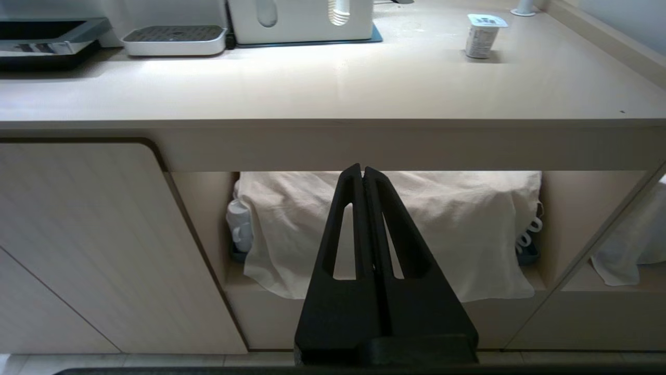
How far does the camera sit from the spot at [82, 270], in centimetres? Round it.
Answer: Approximately 76 centimeters.
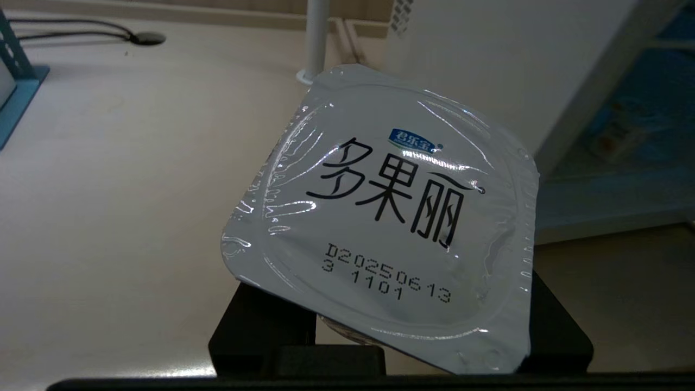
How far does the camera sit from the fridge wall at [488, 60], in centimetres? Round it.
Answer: Approximately 31 centimeters.
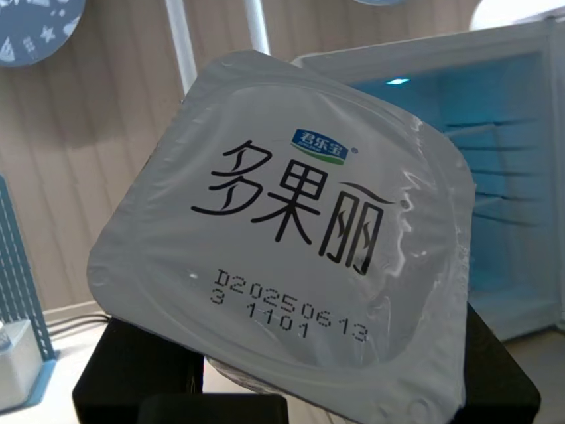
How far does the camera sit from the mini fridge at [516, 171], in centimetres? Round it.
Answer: Approximately 70 centimeters.
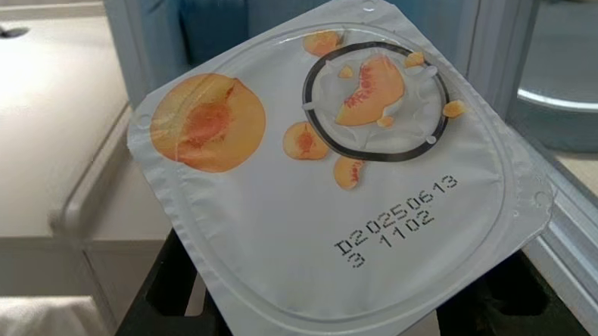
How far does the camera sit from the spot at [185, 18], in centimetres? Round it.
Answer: Approximately 63 centimeters.
